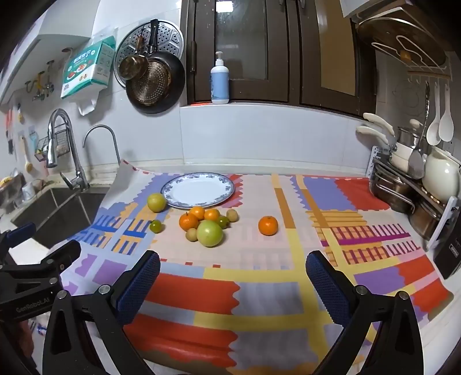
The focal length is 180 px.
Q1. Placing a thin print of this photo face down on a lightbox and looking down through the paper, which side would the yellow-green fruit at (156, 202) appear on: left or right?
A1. right

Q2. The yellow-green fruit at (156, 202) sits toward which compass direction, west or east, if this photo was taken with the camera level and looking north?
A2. west

